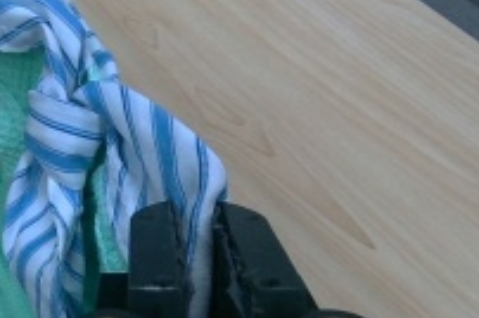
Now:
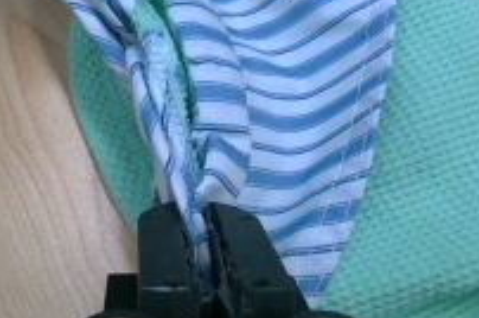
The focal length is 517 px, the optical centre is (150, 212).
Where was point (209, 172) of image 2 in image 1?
moved
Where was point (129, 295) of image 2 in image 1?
on the gripper
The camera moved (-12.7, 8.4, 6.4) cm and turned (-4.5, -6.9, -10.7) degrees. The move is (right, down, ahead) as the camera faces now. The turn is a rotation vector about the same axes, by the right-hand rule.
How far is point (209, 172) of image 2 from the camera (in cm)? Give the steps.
Same point in image 1: it moved, so can't triangulate
Estimated depth ≈ 10.1 cm
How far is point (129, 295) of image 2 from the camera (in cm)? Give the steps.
Same point in image 1: it moves with the camera, so can't triangulate
Estimated depth ≈ 8.0 cm
